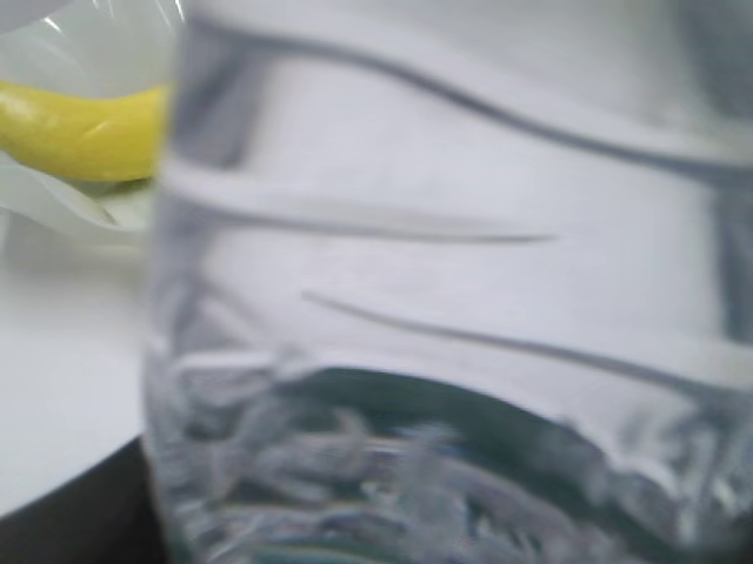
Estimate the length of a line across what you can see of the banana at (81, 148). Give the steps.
True span ≈ 3.3 cm
Edges: (80, 180), (83, 99)
Apparent span = √((83 − 80)² + (180 − 99)²) = 81 px
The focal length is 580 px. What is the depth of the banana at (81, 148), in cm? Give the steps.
Distance from the camera = focal length × true span ÷ apparent span = 580 × 3.3 ÷ 81 = 23.6 cm
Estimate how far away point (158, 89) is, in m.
0.26
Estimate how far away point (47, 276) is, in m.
0.22
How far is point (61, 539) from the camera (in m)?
0.07
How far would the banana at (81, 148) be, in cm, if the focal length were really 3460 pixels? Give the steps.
Distance from the camera = focal length × true span ÷ apparent span = 3460 × 3.3 ÷ 81 = 141.0 cm
